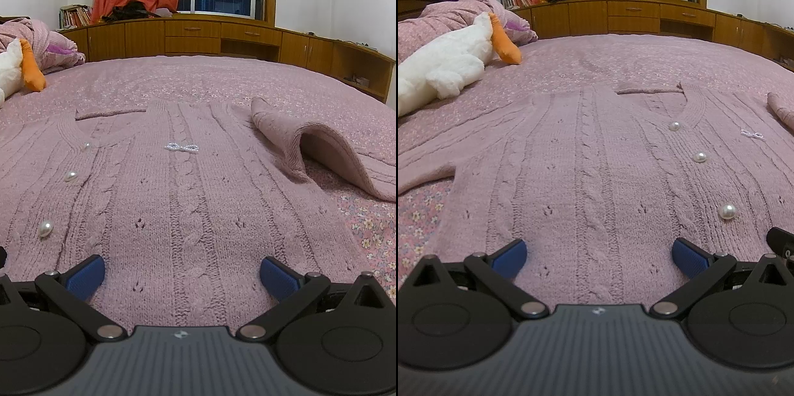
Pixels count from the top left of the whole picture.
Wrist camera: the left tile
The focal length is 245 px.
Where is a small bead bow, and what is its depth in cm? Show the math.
Location: (182, 147)
Edge pixels: (165, 146), (198, 149)
Span in pixels = sqrt((198 - 165)^2 + (149 - 146)^2) = 33 px
Real span: about 3.5 cm
Depth = focal length * real span / span in pixels = 245 * 3.5 / 33 = 26.0 cm
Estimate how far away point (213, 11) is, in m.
2.148
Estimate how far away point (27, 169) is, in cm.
21.9
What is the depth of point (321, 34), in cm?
210.1
